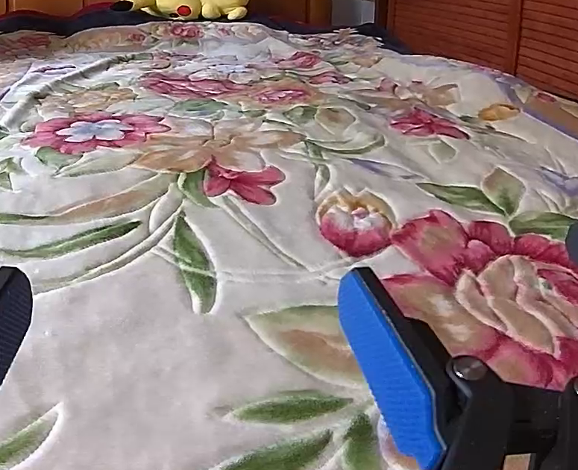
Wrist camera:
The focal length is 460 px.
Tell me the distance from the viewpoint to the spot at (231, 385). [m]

0.253

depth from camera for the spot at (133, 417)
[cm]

22.1

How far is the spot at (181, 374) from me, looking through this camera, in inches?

10.0

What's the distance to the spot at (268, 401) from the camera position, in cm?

24.6

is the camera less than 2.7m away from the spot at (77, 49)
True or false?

True.

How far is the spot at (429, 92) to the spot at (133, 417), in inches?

32.9

